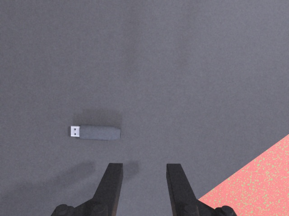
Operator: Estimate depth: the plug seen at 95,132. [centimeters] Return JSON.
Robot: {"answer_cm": 14.8}
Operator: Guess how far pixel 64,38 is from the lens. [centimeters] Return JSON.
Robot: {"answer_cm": 14.1}
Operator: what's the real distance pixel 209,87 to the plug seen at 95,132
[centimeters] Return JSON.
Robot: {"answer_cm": 9.0}
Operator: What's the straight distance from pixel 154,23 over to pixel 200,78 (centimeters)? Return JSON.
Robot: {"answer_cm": 5.1}
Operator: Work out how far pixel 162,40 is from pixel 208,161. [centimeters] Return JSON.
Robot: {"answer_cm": 10.1}
